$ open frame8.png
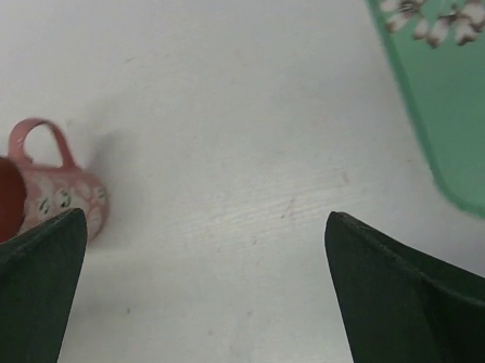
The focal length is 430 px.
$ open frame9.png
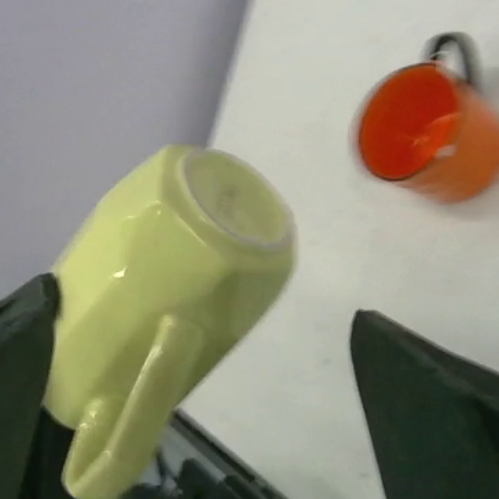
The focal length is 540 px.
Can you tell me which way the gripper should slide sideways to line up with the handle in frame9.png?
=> Left.
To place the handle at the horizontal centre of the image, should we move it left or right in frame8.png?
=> Right.
